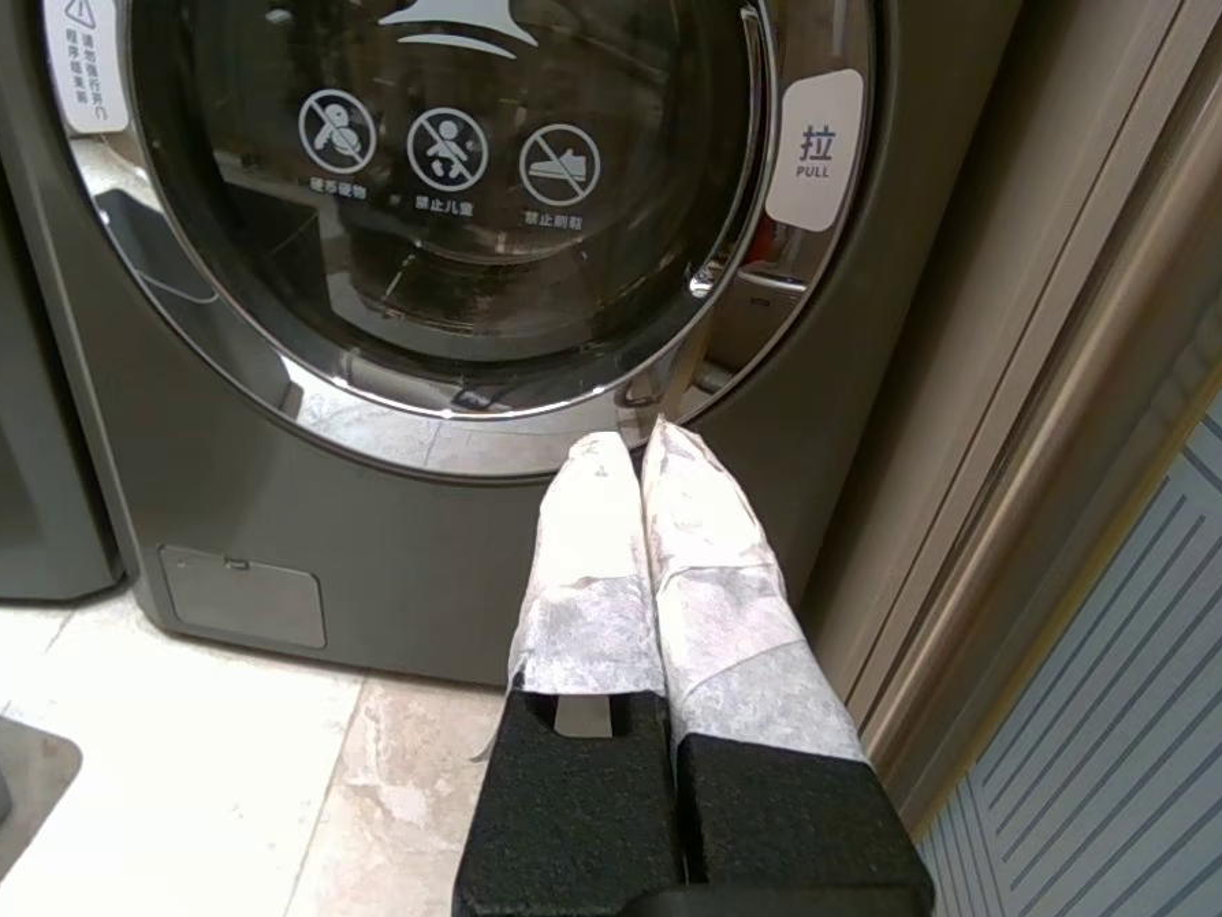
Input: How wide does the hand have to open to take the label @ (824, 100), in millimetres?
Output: About 52 mm.
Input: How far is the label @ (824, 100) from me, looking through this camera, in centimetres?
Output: Looks like 55.5 cm.
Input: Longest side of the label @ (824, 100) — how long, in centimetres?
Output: My estimate is 9.6 cm.
